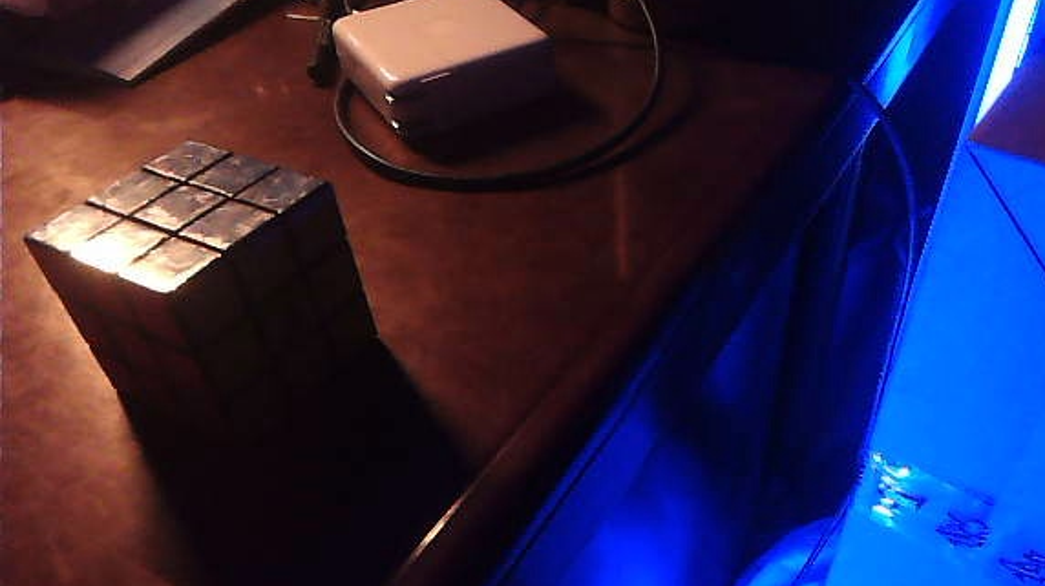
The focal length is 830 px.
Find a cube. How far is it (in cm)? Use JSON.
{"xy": [205, 276], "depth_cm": 20.6}
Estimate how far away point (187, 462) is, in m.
0.236
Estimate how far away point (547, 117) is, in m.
0.375
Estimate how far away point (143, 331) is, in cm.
21.5
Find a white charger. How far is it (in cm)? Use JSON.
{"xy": [444, 59], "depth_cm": 35.7}
